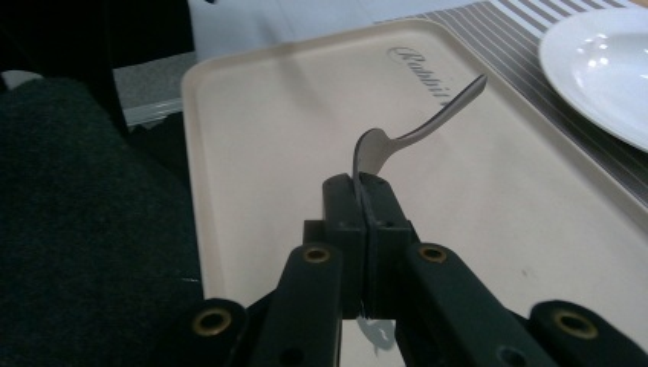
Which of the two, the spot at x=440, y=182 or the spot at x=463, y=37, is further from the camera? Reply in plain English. The spot at x=463, y=37 sits farther back.
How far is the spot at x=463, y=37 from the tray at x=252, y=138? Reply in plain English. 24.9 centimeters
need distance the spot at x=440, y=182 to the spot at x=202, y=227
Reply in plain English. 16.4 centimeters
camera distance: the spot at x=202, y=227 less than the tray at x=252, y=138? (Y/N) Y
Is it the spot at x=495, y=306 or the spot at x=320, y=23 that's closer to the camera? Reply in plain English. The closer one is the spot at x=495, y=306.
